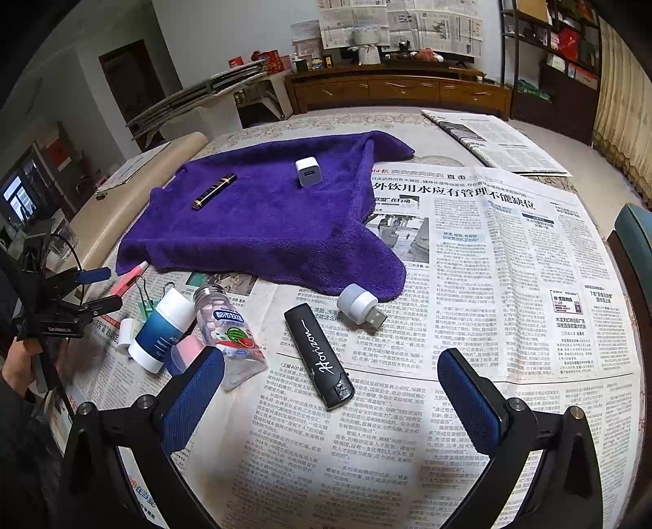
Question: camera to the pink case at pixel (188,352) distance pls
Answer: Estimated at 6.6 in.

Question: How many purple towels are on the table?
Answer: There is one purple towel on the table.

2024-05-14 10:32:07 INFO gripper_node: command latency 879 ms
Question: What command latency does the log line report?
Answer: The log line reports a command latency of 879 ms.

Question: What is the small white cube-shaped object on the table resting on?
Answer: The small white cube-shaped object is resting on the purple towel.

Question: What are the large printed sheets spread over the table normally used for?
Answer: They are newspapers, which are normally used for reading the news.

